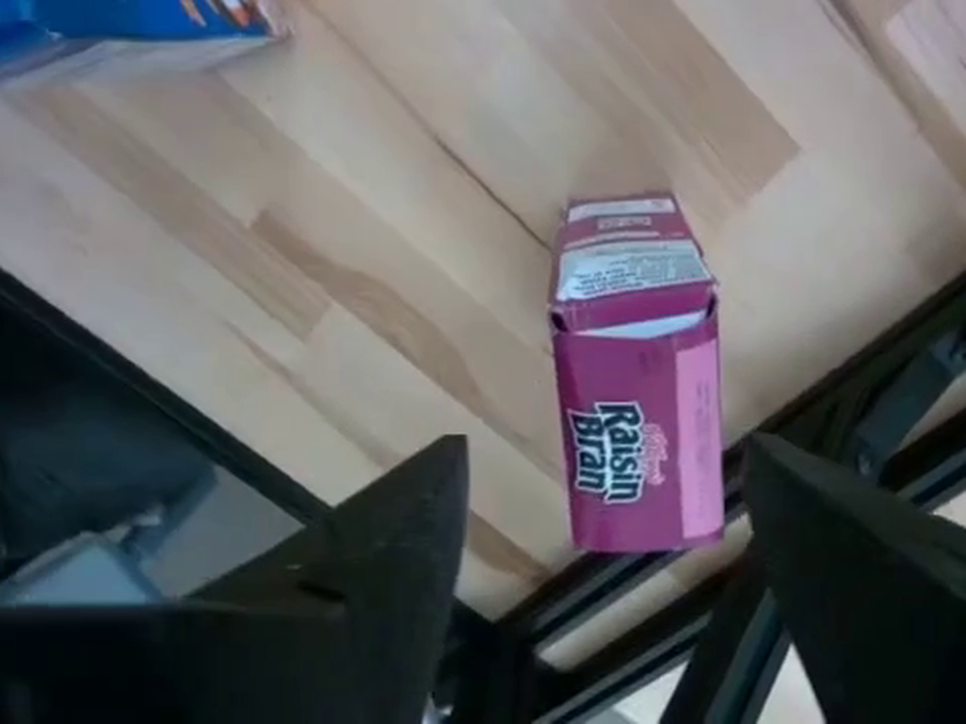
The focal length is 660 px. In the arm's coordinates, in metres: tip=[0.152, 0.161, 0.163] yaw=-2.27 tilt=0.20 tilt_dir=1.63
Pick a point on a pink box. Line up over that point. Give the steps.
Pink box: pixel (636, 371)
Where the gripper would land: (635, 346)
Offset right in the image ≈ 0.000 m
Offset up in the image ≈ -0.006 m
Image right, in the arm's axes = (cos(yaw), sin(yaw)) = (cos(-2.27), sin(-2.27)) = (-0.644, -0.765)
Image up, in the arm's axes = (-sin(yaw), cos(yaw)) = (0.765, -0.644)
Move = offset right · image right + offset up · image up = 0.000 · (-0.644, -0.765) + (-0.006) · (0.765, -0.644) = (-0.005, 0.004) m
Goal = tip + move = (0.152, 0.161) + (-0.005, 0.004) = (0.147, 0.165) m
Length of the move = √((-0.005)² + 0.004²) = 0.006 m
Lined up before the move (within 0.02 m)? 0.006 < 0.02, so yes
